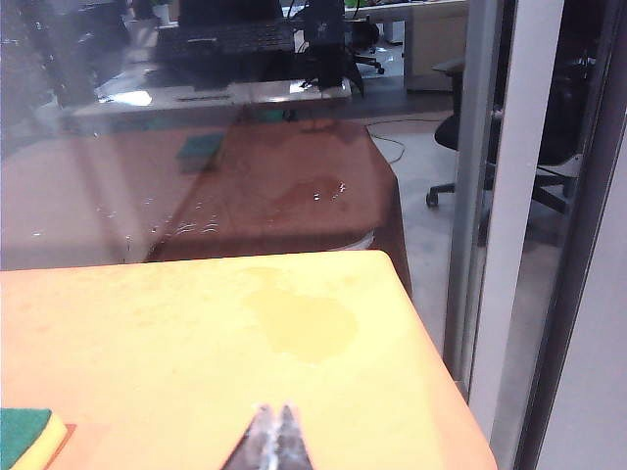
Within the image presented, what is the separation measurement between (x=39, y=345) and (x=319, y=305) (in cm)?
25.6

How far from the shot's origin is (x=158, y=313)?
1.410 feet

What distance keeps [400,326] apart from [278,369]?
11.3cm

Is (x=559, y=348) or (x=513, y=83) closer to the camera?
(x=513, y=83)

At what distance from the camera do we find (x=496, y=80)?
48.0 cm

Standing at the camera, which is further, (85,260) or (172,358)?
(85,260)

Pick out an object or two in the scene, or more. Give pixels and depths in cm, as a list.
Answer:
- sponge [27, 437]: 28.9 cm

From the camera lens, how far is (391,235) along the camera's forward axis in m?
0.586

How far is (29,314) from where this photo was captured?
1.452 feet

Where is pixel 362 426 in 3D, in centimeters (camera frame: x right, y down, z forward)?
(3.0, 13.2, 30.6)

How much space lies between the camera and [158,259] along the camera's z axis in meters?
0.529

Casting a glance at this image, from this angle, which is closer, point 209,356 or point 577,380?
point 209,356

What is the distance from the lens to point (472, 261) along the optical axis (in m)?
0.595

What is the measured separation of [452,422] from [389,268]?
7.31 inches

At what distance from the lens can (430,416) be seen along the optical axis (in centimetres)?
31.1

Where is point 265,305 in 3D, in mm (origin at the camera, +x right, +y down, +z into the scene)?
(-51, 69, 429)

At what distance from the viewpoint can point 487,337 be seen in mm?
511

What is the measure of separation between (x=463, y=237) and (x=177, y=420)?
1.364ft
